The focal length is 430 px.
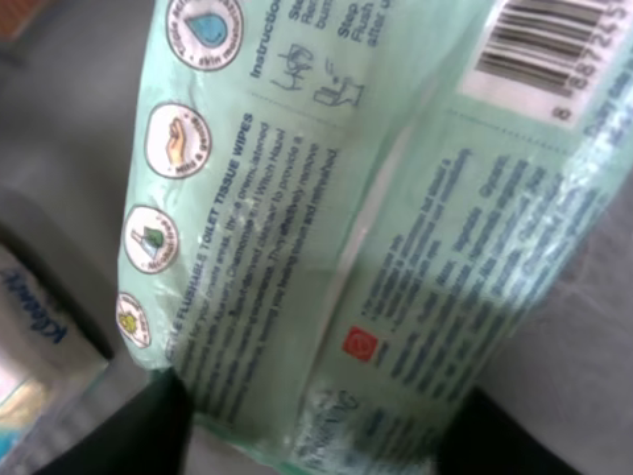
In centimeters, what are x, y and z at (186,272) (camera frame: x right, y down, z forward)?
(-2.3, 0.6, 7.6)

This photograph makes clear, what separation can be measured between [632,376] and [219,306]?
0.278ft

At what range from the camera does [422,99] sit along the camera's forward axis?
6.4cm

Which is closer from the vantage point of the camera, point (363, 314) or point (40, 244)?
point (363, 314)

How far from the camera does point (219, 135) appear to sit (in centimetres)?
7.0

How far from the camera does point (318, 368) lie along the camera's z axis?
0.07 meters

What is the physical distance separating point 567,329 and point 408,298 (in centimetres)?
4.4

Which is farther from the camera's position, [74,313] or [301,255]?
[74,313]

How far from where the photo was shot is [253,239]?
0.237 feet

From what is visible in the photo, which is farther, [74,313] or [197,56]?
[74,313]

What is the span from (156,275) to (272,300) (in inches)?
0.89

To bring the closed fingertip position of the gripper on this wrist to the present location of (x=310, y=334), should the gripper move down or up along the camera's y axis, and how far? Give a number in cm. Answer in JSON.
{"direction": "up", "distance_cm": 1.7}

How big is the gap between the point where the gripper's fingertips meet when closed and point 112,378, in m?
0.06

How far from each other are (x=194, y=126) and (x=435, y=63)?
3.9cm

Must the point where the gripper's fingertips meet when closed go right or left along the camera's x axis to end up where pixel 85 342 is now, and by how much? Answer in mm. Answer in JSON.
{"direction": "left", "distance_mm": 59}

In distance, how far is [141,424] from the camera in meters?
0.07

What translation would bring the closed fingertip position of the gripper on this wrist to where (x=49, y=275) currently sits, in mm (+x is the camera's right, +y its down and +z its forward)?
(-71, -23, 23)

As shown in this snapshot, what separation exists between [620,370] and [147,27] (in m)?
0.12

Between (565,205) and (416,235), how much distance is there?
0.070 ft

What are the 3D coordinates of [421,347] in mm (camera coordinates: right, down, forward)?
(17, 18, 71)

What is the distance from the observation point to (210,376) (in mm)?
81

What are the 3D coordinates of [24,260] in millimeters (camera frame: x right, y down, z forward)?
(-84, 7, 118)

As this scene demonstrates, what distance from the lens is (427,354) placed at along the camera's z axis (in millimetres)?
71

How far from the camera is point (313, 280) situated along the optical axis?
0.07 meters

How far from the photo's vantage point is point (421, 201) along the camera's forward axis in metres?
0.07
